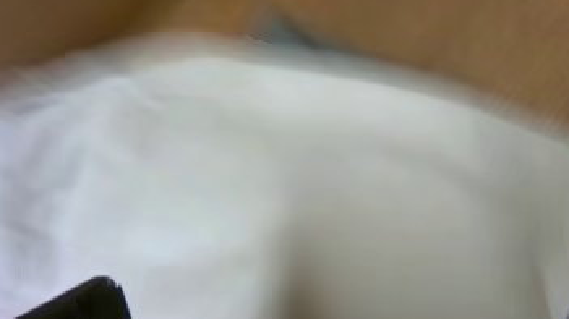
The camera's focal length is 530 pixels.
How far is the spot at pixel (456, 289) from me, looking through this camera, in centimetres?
27.5
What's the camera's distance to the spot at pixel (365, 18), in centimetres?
34.0
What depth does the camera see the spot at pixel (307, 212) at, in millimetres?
313
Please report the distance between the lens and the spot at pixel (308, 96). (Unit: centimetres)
33.4
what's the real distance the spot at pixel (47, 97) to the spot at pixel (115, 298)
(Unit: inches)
12.3
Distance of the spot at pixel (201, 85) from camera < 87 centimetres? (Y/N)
Y
